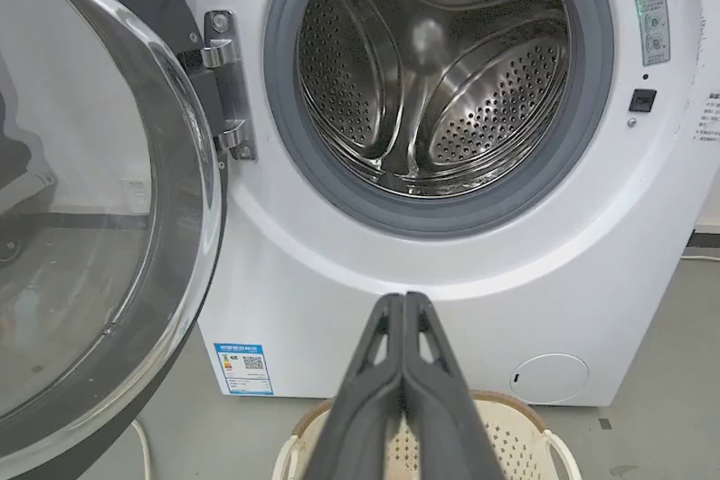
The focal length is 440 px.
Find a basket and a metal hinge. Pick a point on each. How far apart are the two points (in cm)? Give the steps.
Basket: pixel (525, 442), depth ≈ 53.7 cm
Metal hinge: pixel (220, 53), depth ≈ 40.0 cm
Offset across the image ≈ 51.3 cm
Depth offset = 53.7 − 40.0 = 13.7 cm
Distance = √(offset across the image² + depth offset²) = √(51.3² + 13.7²) = 53.1 cm
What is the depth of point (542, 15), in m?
0.70
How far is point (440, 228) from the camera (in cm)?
52.4
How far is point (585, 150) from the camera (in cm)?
47.2
